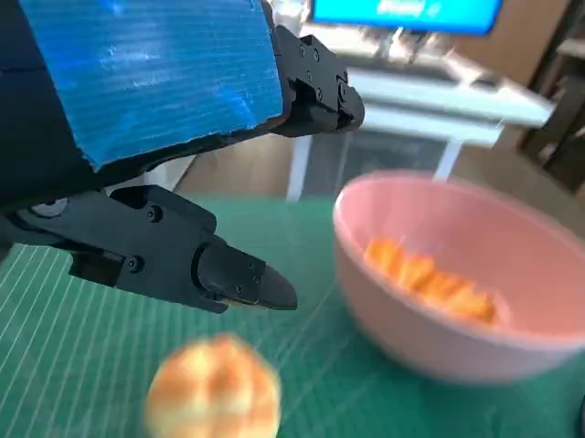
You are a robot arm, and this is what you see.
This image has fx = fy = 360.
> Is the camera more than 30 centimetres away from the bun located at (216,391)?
No.
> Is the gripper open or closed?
The gripper is open, with a gap between its jaws.
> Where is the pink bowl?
On the green surface
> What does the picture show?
A black robotic gripper with blue tape is above a green surface, with a bread-like item below it and a pink bowl to the right.
